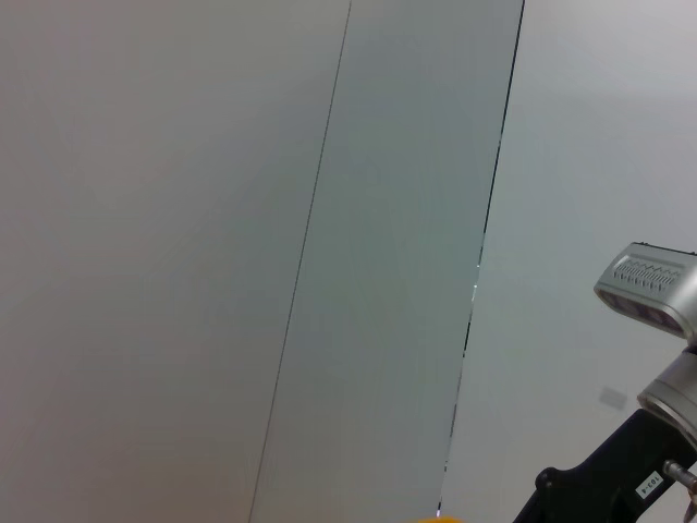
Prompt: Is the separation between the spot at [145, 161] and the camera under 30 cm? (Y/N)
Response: N

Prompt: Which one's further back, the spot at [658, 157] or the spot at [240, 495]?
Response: spot at [658, 157]

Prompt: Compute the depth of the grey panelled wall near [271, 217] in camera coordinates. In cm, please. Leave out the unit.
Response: 58.1

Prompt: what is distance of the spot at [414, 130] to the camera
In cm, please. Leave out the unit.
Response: 77.3

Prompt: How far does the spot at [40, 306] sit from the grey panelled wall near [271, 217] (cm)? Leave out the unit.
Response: 21.8

